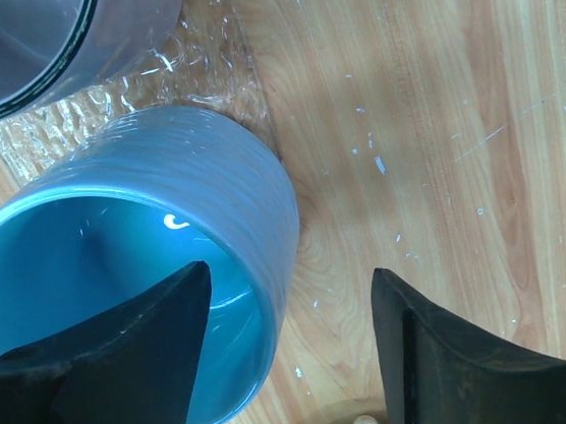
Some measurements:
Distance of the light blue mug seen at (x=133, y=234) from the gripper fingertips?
approx. 8.6 cm
